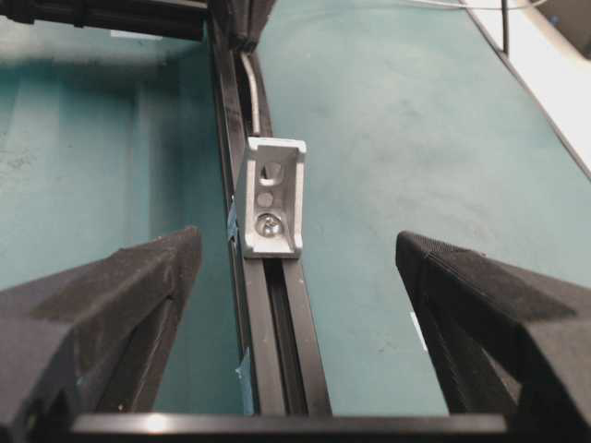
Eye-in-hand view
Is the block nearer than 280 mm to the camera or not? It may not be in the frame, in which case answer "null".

yep

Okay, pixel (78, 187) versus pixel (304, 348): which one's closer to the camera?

pixel (304, 348)

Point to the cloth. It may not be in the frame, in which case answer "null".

null

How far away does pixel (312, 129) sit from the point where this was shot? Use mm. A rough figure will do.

303 mm

